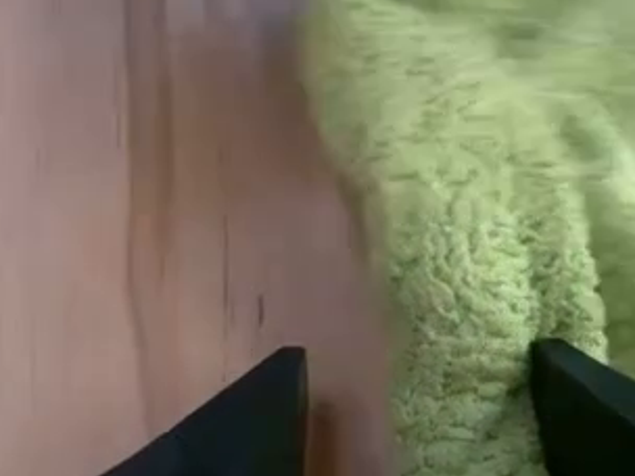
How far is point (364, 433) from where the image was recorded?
0.11 metres

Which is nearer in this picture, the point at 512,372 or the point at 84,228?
the point at 512,372

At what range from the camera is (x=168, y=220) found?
0.411 feet

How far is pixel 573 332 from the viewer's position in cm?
10.4

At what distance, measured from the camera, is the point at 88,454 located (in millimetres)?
109

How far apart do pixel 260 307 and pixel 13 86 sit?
0.07 m

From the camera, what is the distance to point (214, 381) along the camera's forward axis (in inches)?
4.38

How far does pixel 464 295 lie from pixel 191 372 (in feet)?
0.15

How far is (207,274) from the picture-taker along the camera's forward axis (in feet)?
0.39

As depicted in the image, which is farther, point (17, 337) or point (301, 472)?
point (17, 337)

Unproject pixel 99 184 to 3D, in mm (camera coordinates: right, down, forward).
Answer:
(-41, -10, 130)

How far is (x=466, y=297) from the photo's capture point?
101 mm

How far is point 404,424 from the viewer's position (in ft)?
0.32

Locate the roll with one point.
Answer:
(487, 383)

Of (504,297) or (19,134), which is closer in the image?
(504,297)

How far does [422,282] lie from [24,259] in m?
0.07

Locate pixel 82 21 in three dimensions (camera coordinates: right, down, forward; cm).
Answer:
(-4.9, -4.6, 14.8)
